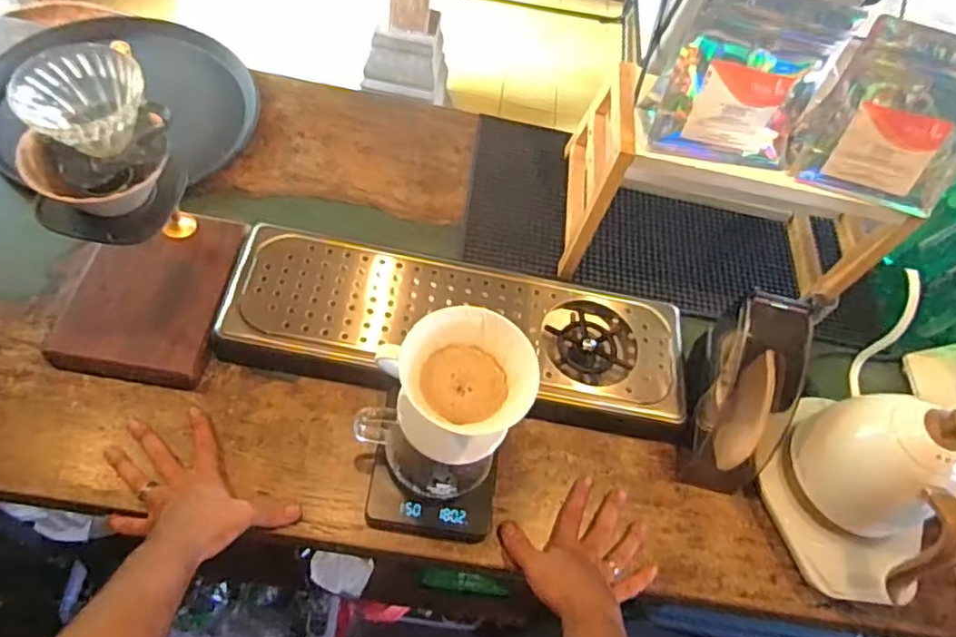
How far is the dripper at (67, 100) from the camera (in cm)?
51.3
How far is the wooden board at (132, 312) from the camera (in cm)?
72.1
